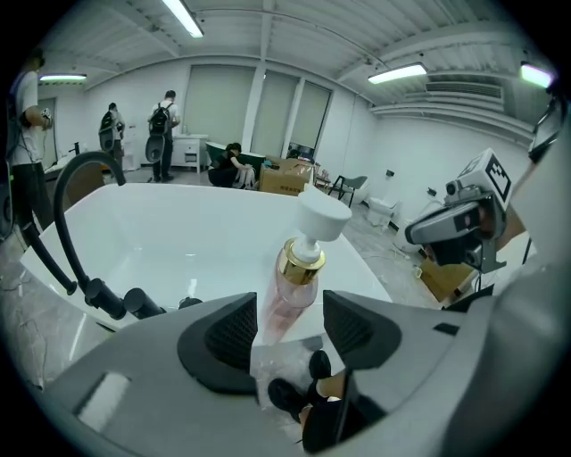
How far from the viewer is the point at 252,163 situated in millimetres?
2552

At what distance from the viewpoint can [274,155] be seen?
329.1cm

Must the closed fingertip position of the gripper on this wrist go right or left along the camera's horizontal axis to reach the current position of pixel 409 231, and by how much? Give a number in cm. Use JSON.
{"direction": "right", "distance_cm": 14.5}

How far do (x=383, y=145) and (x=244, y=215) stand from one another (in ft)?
13.05

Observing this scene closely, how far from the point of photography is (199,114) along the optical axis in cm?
225.9

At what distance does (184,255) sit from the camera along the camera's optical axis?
0.77m

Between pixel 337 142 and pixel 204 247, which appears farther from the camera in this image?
pixel 337 142

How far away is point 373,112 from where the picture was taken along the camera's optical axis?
2639 millimetres

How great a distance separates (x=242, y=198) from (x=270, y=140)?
3.05 m

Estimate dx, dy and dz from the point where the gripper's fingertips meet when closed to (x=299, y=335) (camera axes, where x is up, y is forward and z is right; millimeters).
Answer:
(-164, 116, 16)

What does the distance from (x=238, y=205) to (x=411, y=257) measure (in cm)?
258.3

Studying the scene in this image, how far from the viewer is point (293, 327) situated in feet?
0.78

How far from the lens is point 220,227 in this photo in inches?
30.87

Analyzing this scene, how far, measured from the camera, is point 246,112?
2.46 m

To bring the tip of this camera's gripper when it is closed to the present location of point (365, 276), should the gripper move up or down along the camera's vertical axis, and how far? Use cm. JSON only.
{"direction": "down", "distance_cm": 12.6}

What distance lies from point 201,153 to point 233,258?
279.9 centimetres

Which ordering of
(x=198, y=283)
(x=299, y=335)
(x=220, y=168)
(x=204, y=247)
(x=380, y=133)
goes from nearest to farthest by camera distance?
(x=299, y=335) < (x=198, y=283) < (x=204, y=247) < (x=220, y=168) < (x=380, y=133)

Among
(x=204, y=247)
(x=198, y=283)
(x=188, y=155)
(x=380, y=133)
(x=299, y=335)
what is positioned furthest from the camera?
(x=380, y=133)

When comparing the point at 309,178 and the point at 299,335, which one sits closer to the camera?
the point at 299,335

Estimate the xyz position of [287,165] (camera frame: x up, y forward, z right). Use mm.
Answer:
(1010, 2114, 6)

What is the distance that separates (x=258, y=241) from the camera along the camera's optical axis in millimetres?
890

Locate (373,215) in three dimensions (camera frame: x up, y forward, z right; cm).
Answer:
(21.9, 241.3, 170.9)

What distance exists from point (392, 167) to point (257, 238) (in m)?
3.51

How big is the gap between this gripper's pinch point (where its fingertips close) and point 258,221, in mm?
756

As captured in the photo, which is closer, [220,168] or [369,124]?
[220,168]

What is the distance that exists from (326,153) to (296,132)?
0.96 meters

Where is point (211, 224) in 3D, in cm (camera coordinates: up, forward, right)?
(1.3, 76.0, -46.7)
